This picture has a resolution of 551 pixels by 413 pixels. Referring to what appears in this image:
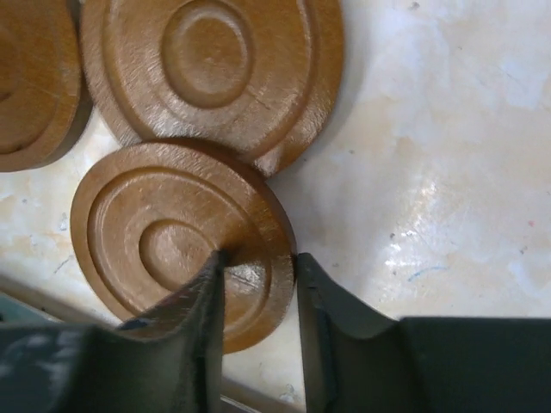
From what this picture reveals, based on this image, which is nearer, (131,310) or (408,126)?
(408,126)

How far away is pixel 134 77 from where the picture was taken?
0.143m

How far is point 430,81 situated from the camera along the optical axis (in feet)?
0.429

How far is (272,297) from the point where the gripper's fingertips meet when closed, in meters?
0.018

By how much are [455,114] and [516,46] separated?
0.098ft

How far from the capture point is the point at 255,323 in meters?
0.154

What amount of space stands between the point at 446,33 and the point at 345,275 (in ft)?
0.352

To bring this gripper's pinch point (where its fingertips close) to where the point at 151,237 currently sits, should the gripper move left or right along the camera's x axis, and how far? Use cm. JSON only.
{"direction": "left", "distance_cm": 5.4}

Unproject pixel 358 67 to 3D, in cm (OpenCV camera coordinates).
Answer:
(3.3, -5.7, 13.5)

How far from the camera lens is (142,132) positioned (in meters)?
0.149

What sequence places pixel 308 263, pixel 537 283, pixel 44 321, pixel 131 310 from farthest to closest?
pixel 44 321
pixel 131 310
pixel 537 283
pixel 308 263

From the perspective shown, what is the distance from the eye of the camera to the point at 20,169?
0.550 feet

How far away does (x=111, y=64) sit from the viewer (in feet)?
0.468

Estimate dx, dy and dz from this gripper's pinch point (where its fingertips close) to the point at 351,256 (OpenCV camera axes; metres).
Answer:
(0.039, 0.002, 0.006)

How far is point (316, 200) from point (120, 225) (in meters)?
0.091

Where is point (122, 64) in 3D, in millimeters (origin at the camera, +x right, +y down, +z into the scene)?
(-65, -62, 142)

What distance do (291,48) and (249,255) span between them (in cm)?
8.4

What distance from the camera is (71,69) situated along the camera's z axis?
0.149 m

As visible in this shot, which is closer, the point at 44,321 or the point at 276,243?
the point at 276,243

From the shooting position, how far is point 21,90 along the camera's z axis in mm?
156

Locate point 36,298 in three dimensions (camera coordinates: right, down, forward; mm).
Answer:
(-142, 53, 198)

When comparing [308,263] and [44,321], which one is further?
[44,321]

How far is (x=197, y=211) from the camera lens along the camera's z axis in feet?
0.468

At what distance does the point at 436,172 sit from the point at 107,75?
0.146 meters

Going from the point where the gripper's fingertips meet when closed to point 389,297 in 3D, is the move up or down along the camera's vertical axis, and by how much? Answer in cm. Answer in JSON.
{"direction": "down", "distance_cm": 2.1}

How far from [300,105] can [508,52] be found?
7.9 centimetres

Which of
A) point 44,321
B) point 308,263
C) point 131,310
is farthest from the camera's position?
point 44,321
